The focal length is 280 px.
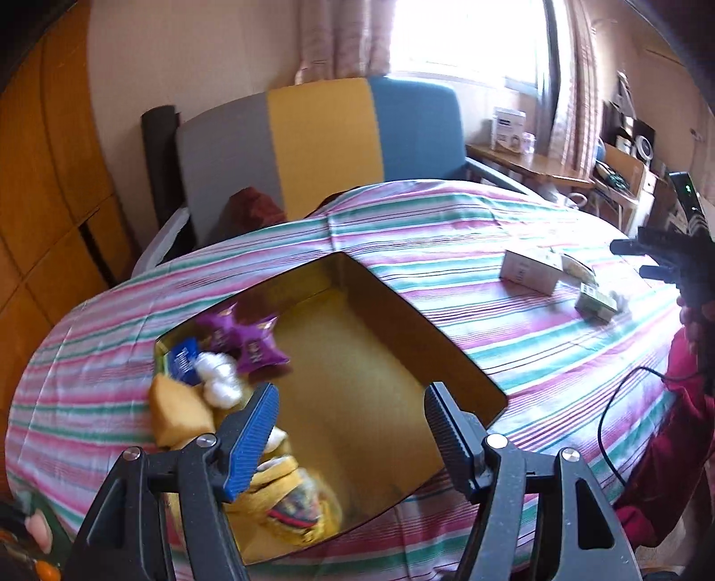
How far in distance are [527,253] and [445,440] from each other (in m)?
0.373

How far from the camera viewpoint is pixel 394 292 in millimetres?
282

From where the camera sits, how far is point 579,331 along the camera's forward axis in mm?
286

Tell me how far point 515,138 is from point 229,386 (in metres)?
1.463

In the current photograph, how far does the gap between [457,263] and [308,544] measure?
1.360 ft

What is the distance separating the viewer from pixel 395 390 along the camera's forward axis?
26.1cm

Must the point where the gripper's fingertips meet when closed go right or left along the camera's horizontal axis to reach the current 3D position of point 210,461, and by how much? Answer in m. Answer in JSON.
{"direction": "left", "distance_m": 0.042}

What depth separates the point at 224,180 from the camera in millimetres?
844

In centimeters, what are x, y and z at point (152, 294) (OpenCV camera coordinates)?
(-38.9, -3.5, 43.6)

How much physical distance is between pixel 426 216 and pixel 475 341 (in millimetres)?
307

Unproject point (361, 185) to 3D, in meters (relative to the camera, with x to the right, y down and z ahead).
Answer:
(0.036, -0.468, 0.938)

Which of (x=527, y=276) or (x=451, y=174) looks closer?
(x=527, y=276)

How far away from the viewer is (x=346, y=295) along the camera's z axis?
1.203 ft

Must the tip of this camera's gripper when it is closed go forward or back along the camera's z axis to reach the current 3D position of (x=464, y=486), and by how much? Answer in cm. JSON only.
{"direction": "back", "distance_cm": 6.6}

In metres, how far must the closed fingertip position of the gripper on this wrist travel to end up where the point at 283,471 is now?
0.098

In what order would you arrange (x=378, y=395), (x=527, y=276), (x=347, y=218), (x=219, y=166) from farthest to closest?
(x=219, y=166) > (x=347, y=218) > (x=527, y=276) > (x=378, y=395)

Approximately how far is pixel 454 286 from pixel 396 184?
31.9cm

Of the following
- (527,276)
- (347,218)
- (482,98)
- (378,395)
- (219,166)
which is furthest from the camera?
(482,98)

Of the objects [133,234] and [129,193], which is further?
[133,234]

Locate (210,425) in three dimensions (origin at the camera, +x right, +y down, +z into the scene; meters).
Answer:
(-0.133, 0.107, 0.220)

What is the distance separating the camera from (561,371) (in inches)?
9.73

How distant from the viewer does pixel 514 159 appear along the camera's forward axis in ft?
3.063

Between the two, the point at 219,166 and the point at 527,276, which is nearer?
the point at 527,276

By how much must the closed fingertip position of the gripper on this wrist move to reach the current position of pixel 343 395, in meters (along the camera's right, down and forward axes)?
(-0.007, 0.048, 0.133)

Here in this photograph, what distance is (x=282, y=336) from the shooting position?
327mm

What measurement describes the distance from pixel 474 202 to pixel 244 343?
0.519 metres

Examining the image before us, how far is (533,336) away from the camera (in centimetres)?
29.2
